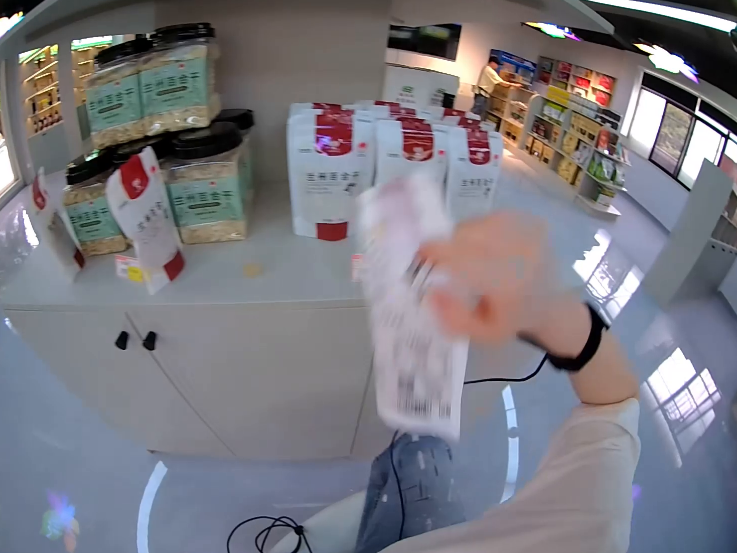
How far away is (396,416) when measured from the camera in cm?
24.3

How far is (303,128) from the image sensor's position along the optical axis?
409mm

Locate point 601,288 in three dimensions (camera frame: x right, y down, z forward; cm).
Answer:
(474.1, 22.0, 495.7)

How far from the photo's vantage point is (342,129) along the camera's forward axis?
0.425 m

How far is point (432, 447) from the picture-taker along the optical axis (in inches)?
25.65

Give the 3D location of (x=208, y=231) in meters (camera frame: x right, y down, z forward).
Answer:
(-0.260, -0.075, 0.454)

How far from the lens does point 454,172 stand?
0.491m

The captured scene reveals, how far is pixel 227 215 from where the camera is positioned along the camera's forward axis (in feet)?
1.453

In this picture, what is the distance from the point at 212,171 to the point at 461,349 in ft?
1.344

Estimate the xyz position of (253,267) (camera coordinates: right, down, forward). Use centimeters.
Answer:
(-17.1, -1.4, 44.0)

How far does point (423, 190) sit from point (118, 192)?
44.8cm

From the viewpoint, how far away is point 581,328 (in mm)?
201

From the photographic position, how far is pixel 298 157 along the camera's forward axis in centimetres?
42.9

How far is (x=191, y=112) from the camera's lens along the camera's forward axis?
1.232ft

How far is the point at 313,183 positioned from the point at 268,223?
0.447 feet

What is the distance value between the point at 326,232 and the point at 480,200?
28.9 centimetres
